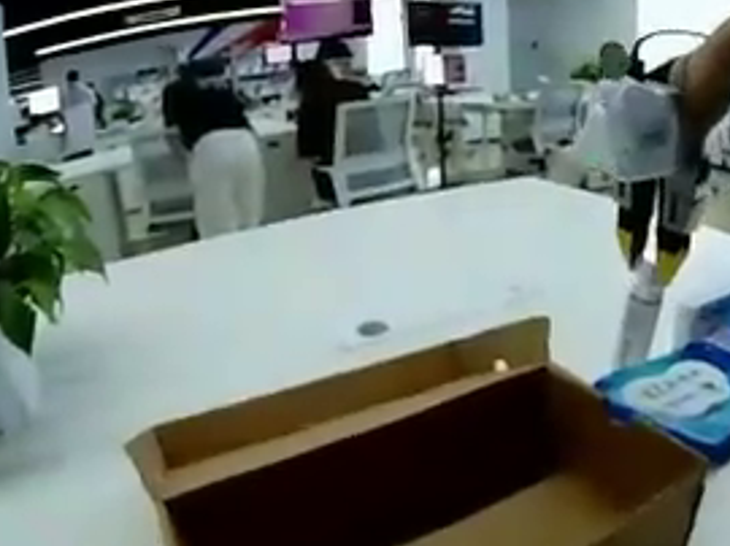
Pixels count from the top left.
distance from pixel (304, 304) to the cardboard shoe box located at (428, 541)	0.47 m
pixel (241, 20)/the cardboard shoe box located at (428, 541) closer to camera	The cardboard shoe box located at (428, 541)
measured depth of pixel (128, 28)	5.97 m
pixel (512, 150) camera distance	4.43 m
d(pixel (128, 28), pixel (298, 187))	4.39 m
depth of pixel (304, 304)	0.79 m
